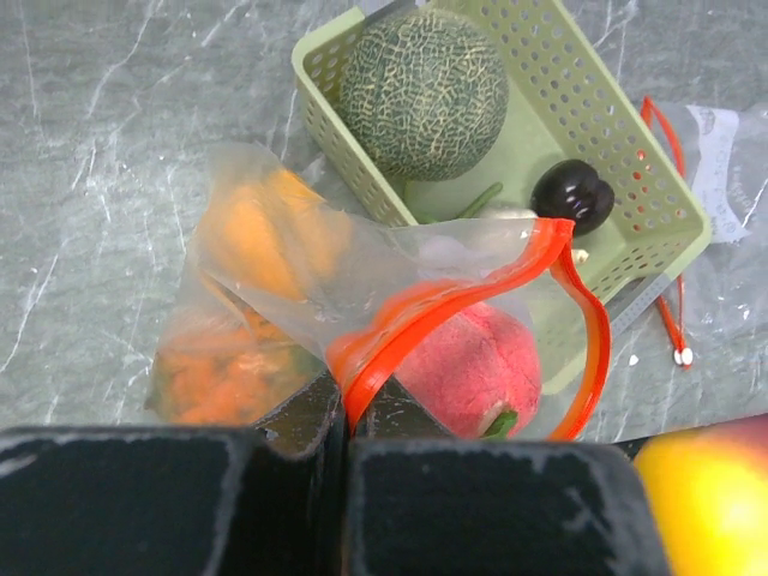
> I'm wondering whether the netted melon is less wide than 5.2cm. Return a boolean.
False
> Checking: how far is the netted melon from my camera right now? A rough figure will do. Tell me briefly.
The netted melon is at a depth of 28cm.
